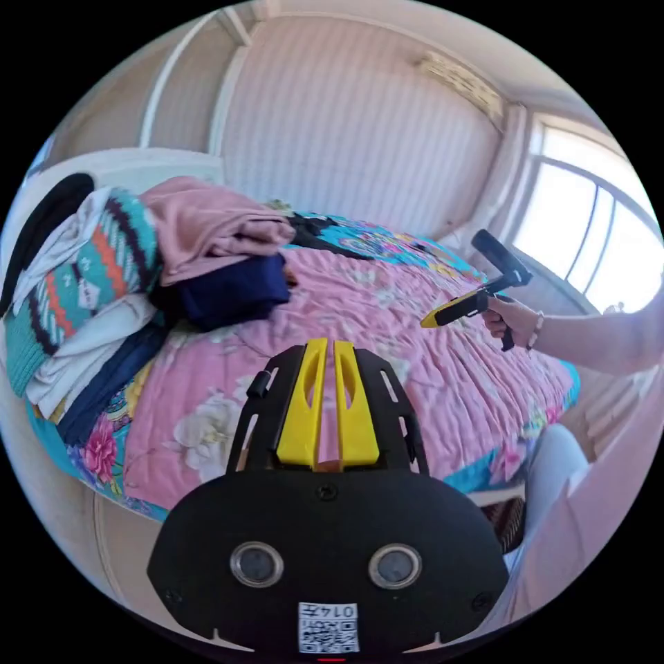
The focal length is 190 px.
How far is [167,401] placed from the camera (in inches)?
8.44

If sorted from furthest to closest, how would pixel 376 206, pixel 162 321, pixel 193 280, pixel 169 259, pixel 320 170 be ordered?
pixel 376 206, pixel 320 170, pixel 162 321, pixel 193 280, pixel 169 259

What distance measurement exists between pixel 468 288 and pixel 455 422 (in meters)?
0.942

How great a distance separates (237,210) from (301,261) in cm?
41.3

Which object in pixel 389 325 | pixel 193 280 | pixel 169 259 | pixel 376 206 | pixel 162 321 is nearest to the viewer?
pixel 169 259

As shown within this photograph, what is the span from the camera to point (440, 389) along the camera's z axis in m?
0.354

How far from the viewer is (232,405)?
9.51 inches

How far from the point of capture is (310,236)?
2.985 feet

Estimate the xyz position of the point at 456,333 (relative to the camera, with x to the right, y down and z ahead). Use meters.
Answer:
(0.384, -0.016, 0.540)

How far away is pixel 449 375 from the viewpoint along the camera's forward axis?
39.1 cm

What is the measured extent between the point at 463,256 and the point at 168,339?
2567 millimetres

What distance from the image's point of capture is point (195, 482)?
0.528 ft

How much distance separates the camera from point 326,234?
108.5cm

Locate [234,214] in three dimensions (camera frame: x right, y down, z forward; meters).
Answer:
(-0.152, -0.192, 0.241)

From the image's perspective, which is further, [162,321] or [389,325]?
[389,325]

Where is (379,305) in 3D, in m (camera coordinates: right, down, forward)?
(0.132, -0.096, 0.546)

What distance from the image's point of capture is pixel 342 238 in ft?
3.524

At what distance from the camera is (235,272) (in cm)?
28.0

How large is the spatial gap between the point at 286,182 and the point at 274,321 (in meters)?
1.695

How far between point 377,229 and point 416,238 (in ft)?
1.312

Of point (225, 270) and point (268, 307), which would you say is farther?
point (268, 307)

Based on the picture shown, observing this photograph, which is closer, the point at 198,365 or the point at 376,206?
the point at 198,365

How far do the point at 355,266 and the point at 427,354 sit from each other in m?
0.449
